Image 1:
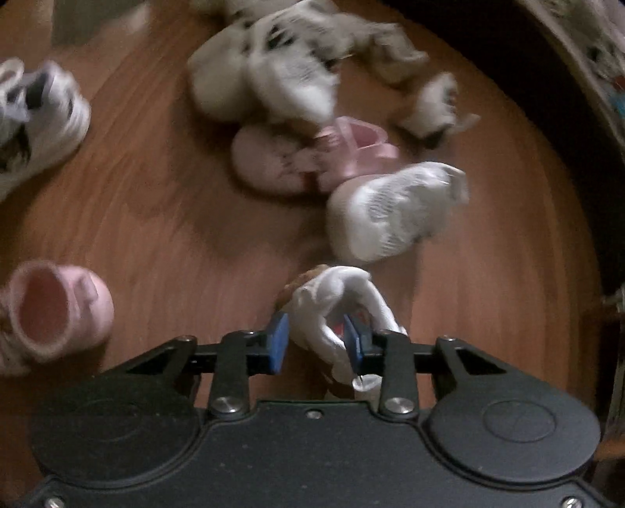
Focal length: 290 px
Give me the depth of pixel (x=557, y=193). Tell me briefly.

Looks like 59.7 cm.

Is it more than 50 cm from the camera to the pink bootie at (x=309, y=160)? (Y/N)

N

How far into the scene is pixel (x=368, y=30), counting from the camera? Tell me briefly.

The camera is 33.3 cm from pixel (x=368, y=30).

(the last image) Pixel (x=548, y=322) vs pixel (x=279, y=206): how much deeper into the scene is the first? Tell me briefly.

Approximately 14.7 cm.

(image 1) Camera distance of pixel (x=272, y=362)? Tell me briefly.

I'd estimate 9.1 cm.

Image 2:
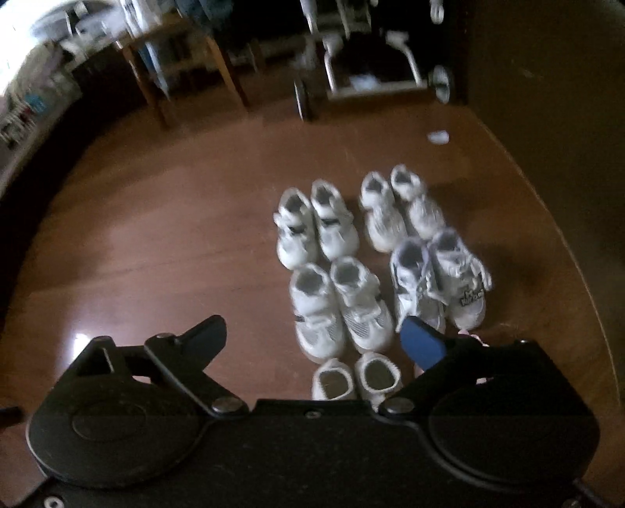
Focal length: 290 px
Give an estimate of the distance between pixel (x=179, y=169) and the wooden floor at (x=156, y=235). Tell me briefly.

Roughly 28.3 cm.

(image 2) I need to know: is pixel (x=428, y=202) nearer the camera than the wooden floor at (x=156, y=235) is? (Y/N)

Y

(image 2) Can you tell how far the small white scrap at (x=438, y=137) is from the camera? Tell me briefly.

Around 70.1 cm.

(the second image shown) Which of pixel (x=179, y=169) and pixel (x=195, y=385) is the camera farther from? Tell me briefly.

Pixel (x=179, y=169) is the farther one.

